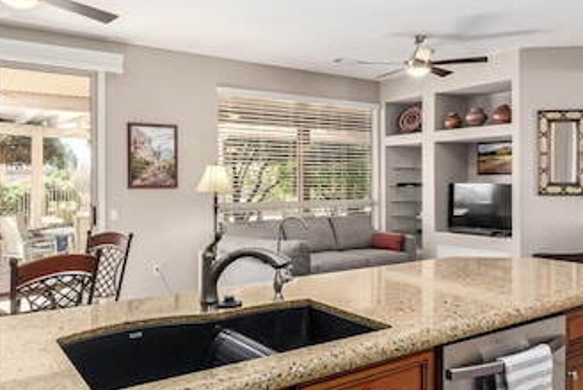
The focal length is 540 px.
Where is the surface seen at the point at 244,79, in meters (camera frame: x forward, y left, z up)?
(6.29, 0.53, 1.35)

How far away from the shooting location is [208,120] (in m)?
6.02

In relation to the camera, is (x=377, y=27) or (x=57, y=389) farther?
(x=377, y=27)

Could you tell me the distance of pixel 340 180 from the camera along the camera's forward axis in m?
7.31

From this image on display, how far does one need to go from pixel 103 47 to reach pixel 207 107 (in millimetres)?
1204

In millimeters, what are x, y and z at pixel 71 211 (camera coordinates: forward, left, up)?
(5364, 2083, -140)

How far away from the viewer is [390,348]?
1.41m

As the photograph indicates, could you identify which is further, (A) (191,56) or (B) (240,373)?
(A) (191,56)

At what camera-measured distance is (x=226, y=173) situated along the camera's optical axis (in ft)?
18.1

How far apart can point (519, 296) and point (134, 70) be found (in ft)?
15.3

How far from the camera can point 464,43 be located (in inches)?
214

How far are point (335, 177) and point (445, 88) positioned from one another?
1.85 meters

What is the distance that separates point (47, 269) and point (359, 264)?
3835mm

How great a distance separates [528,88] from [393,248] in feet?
7.99

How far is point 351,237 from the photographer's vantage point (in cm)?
678

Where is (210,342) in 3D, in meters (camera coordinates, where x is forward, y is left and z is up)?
(1.74, 0.25, -0.46)

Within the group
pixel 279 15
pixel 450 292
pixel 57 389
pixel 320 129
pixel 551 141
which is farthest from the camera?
pixel 320 129

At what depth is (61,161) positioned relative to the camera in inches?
208

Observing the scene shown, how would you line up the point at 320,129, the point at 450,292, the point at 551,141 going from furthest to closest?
1. the point at 320,129
2. the point at 551,141
3. the point at 450,292

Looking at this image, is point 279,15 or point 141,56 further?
point 141,56

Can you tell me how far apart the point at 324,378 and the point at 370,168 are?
6378 mm

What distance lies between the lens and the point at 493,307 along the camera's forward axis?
68.0 inches

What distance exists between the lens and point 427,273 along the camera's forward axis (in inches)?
91.5
